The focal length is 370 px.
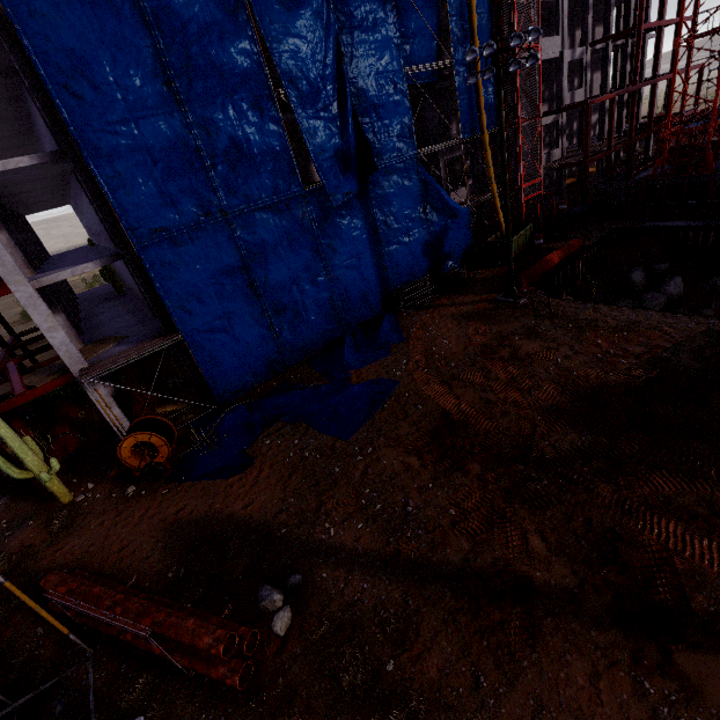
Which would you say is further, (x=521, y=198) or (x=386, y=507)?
(x=521, y=198)

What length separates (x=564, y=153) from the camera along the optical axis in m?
33.4

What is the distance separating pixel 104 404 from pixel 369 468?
41.9 ft

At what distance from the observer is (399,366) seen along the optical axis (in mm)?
17261

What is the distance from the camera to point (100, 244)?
93.1 feet

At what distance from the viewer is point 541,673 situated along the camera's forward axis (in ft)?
22.4

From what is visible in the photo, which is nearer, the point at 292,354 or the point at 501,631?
the point at 501,631

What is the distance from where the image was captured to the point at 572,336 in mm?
15822

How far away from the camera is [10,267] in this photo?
1381 centimetres

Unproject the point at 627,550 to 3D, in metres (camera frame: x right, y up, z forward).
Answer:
(6.00, -4.26, 8.29)

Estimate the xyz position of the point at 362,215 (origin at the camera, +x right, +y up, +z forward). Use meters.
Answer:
(0.17, 7.91, 20.30)

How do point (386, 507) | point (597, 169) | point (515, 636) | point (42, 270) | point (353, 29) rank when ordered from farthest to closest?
point (597, 169), point (42, 270), point (353, 29), point (386, 507), point (515, 636)

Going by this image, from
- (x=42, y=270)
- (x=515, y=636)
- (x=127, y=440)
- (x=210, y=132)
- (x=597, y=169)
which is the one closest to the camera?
(x=515, y=636)

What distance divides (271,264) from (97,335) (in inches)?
451

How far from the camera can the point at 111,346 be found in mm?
18321

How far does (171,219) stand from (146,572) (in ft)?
41.5

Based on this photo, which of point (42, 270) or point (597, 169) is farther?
point (597, 169)

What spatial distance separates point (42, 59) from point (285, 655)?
18.5 meters

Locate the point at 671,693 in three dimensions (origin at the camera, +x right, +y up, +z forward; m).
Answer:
(5.20, -5.57, 6.19)

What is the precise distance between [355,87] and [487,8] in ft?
37.3

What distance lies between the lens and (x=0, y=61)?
14.8 meters

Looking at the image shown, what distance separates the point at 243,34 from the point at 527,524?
20.1 m

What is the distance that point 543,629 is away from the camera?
24.3 feet
